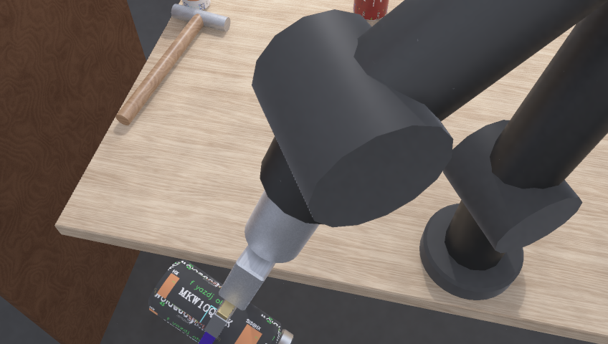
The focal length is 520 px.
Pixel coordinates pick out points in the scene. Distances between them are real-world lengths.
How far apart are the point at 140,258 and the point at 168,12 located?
1.254 m

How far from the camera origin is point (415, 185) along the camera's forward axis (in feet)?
1.130

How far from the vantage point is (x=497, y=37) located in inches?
11.41

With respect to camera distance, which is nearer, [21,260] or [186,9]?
[186,9]

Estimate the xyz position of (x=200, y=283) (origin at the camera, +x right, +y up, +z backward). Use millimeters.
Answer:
(-108, -116, -539)

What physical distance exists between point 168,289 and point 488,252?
1.213 feet

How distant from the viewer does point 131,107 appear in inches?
32.58

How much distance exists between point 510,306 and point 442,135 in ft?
1.472

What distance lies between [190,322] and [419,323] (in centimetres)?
118.3

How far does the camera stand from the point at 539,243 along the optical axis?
2.360 feet

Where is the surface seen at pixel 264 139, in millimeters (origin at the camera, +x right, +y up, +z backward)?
(-63, 52, -822)

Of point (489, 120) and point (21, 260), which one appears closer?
point (489, 120)

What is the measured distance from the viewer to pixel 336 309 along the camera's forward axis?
1592 millimetres

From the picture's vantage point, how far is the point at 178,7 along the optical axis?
96.8cm

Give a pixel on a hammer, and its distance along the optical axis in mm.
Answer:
[171,56], 896 mm

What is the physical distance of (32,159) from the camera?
3.509 feet

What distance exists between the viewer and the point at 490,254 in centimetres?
62.1

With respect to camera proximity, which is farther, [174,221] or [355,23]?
[174,221]
